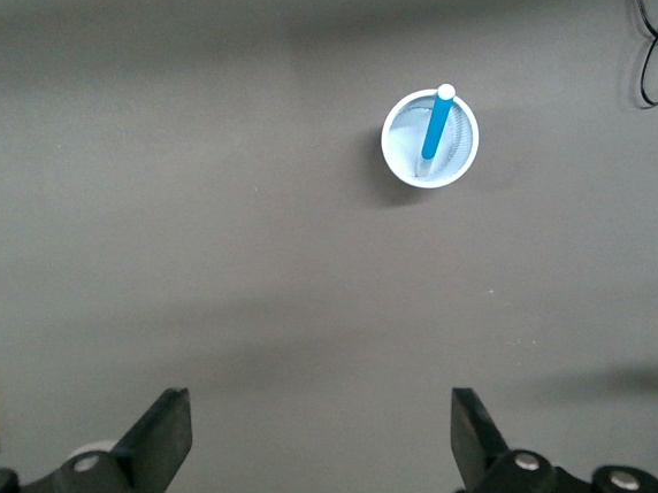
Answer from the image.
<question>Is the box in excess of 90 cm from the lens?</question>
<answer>No box visible</answer>
